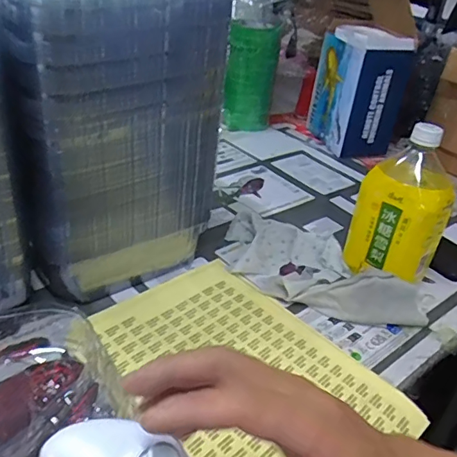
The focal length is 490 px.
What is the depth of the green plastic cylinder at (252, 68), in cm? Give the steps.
Opposite edges: (256, 26), (246, 130)
True size ≈ 21.2 cm
Size in pixels = √((256 - 246)² + (130 - 26)²) = 104 px
Distance = focal length · true size / size in pixels = 490 · 21.2 / 104 = 99.9 cm
